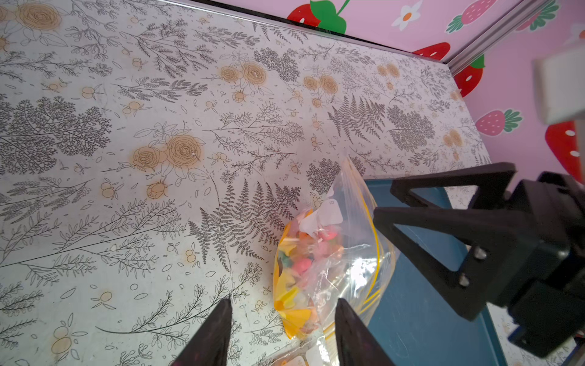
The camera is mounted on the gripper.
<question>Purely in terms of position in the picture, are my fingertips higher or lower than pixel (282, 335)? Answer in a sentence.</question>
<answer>The fingertips are higher in the picture.</answer>
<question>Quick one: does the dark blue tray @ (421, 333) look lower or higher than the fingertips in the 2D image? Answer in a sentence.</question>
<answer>In the 2D image, the dark blue tray @ (421, 333) appears lower than the fingertips.</answer>
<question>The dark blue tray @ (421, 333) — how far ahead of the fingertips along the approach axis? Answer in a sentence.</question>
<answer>Counting only the direction the gripper points, the dark blue tray is ahead of the jaw tips by 11.3 cm.</answer>
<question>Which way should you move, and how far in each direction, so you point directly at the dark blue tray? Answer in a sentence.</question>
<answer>Relative to where the gripper currently aims, the dark blue tray lies 19.8 cm to the right and 22.0 cm down.</answer>
